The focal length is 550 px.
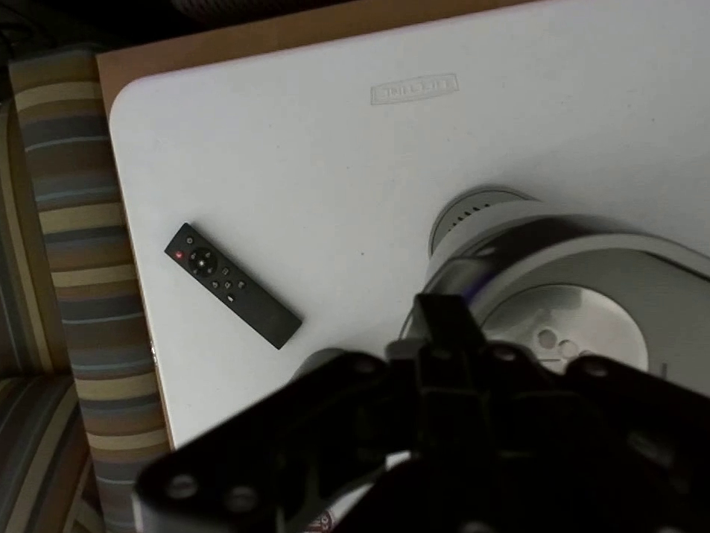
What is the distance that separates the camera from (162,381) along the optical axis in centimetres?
58.0

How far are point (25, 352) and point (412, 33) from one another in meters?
0.804

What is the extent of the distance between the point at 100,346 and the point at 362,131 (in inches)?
15.69

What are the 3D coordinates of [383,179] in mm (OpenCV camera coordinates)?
(26, -80, 504)

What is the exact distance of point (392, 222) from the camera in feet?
1.675

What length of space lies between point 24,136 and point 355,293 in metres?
0.421

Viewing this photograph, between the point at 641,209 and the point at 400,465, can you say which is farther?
the point at 641,209

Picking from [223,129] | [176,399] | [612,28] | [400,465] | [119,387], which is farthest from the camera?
[119,387]

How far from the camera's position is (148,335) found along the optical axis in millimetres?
636

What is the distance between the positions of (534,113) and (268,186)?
0.248m

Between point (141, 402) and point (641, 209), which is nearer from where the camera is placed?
point (641, 209)

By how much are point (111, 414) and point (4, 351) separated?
0.385m

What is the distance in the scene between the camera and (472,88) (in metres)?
0.480

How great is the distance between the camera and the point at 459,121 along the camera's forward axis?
1.594 ft

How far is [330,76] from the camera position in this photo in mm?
495

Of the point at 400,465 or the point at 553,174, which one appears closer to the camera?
the point at 400,465

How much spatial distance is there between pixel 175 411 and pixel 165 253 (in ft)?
0.565

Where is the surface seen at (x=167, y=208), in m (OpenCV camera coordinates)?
(-0.187, -0.058, 0.542)

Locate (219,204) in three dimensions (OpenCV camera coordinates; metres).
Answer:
(-0.133, -0.060, 0.532)

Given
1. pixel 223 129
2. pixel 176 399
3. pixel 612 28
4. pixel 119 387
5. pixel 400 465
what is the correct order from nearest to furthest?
pixel 400 465, pixel 612 28, pixel 223 129, pixel 176 399, pixel 119 387

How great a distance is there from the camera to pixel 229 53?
540 mm

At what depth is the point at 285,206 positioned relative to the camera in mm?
522

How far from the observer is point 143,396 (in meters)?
0.644
